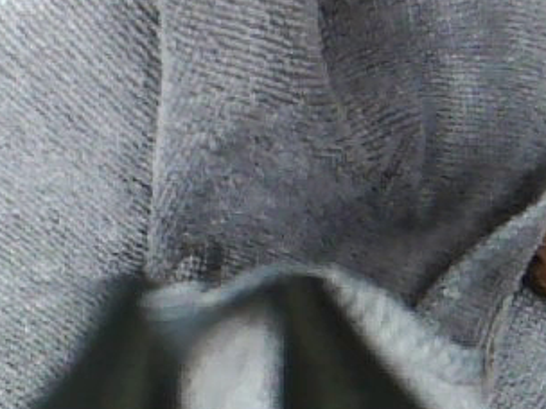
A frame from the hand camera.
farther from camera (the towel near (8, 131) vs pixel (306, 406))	the towel near (8, 131)
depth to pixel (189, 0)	13.1 centimetres
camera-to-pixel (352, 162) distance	15.8 centimetres
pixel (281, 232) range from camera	17.4 centimetres
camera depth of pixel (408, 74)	16.7 centimetres
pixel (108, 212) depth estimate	16.4 centimetres
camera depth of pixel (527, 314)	18.7 centimetres
